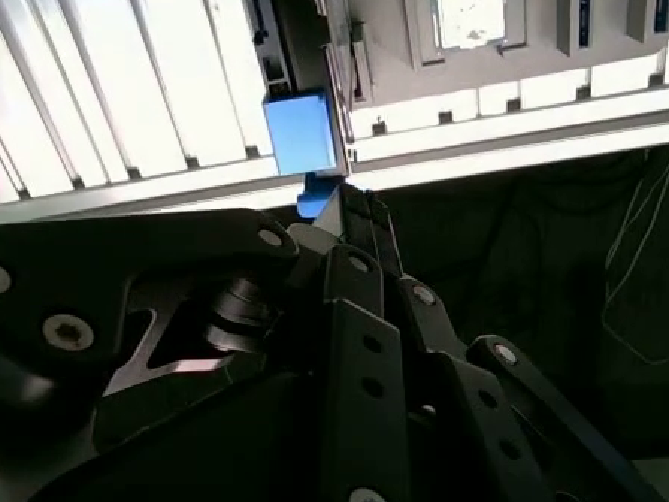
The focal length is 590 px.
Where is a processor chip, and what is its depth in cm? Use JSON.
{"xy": [471, 0], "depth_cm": 29.9}
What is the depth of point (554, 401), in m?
0.113
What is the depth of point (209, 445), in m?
0.073
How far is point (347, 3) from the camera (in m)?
0.303
